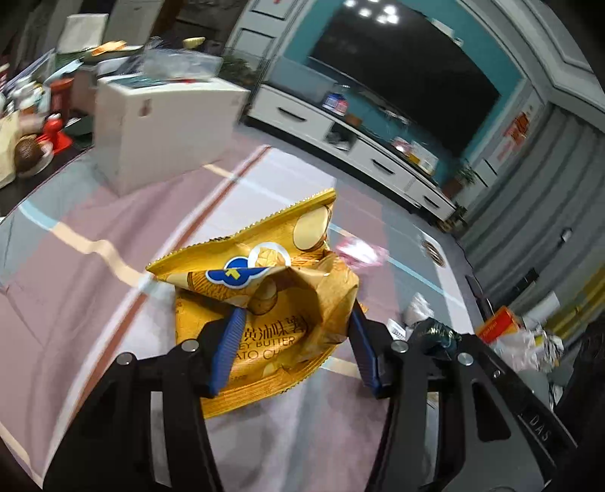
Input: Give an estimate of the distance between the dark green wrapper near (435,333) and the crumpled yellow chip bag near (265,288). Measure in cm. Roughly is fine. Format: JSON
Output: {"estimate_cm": 11}
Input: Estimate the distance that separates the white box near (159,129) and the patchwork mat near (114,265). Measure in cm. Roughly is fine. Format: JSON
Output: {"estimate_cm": 14}
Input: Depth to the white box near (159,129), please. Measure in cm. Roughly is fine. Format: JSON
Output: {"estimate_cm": 19}
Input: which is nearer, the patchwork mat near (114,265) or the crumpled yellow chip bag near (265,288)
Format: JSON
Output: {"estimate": "crumpled yellow chip bag"}
